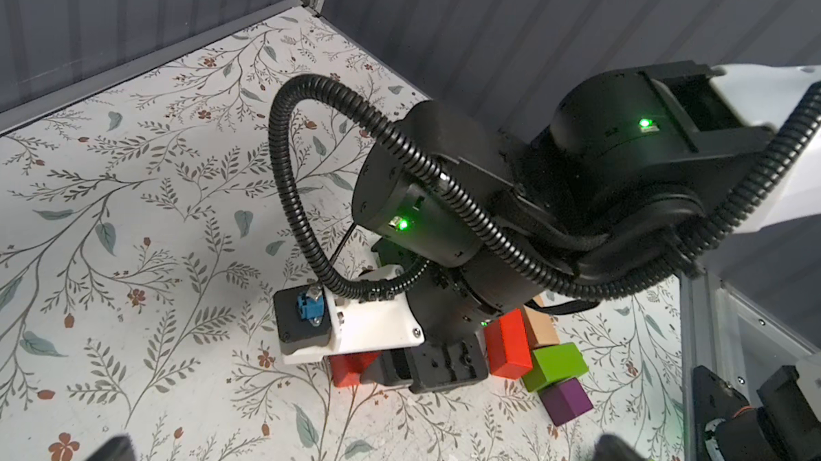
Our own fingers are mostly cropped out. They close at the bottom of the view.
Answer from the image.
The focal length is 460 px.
Is the green brick seen at 556,361 leftward or rightward of the gripper? Tell me briefly.
=> Right, no doubt.
Along the direction of approach, how far does the green brick seen at 556,361 lie ahead of the tips (m)? Tell me briefly.
=> Around 0.273m to go.
